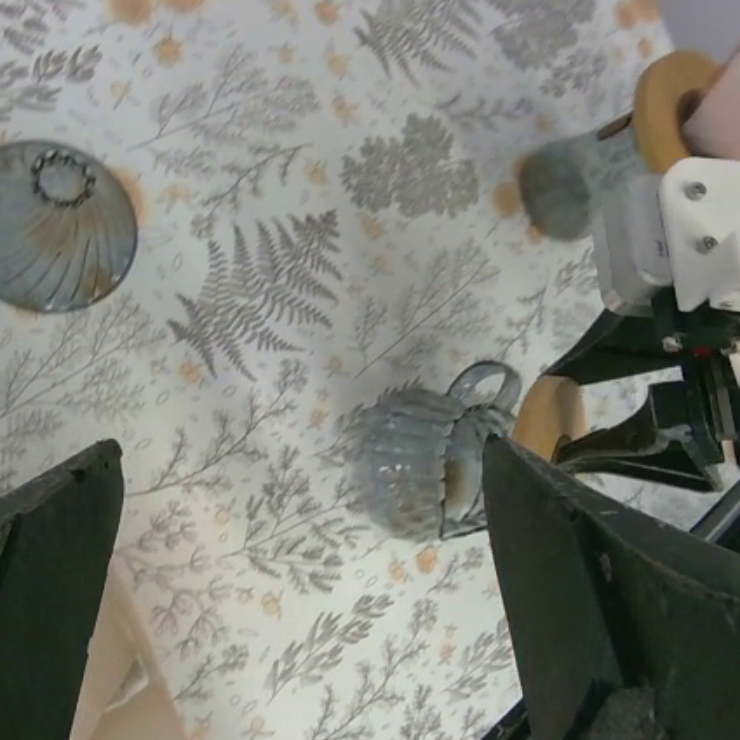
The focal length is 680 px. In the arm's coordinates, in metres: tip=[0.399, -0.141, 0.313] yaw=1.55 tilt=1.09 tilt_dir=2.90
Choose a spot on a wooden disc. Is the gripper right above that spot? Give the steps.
Wooden disc: pixel (552, 411)
Where the gripper would land: (114, 483)
Error right in the image ≈ 0.192 m
Error up in the image ≈ 0.034 m
Image right, in the arm's axes = (cos(yaw), sin(yaw)) = (cos(1.55), sin(1.55)) = (0.021, 1.000)
Image up, in the arm's axes = (-sin(yaw), cos(yaw)) = (-1.000, 0.021)
Move = error right × image right + error up × image up = 0.192 × (0.021, 1.000) + 0.034 × (-1.000, 0.021) = (-0.030, 0.193) m
Target = tip + move = (0.399, -0.141) + (-0.030, 0.193) = (0.369, 0.052) m
Distance to move = √((-0.030)² + 0.193²) = 0.195 m
Lined up (within 0.02 m)? 0.195 ≥ 0.02, so no
